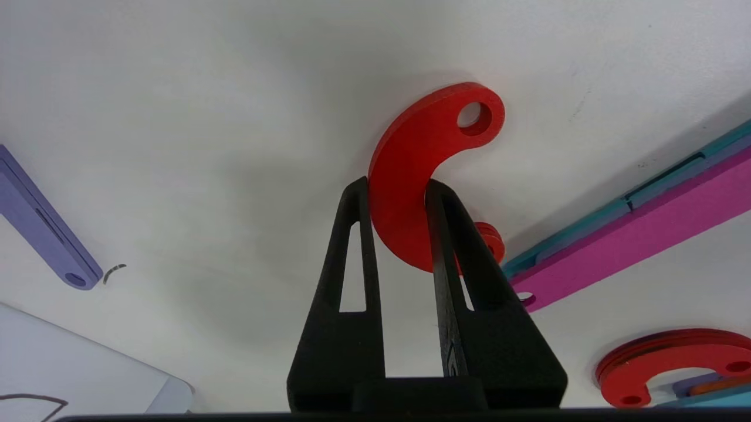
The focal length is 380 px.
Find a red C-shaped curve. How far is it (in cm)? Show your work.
Pixel: (410, 170)
Edges: (386, 245), (465, 82)
Span in pixels = √((465 − 386)² + (245 − 82)²) = 181 px
Actual span ≈ 6.1 cm
Depth = focal length × actual span ÷ span in pixels = 380 × 6.1 ÷ 181 = 12.8 cm
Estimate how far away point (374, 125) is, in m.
0.125
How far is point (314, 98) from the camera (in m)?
0.122
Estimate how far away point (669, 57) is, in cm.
10.1
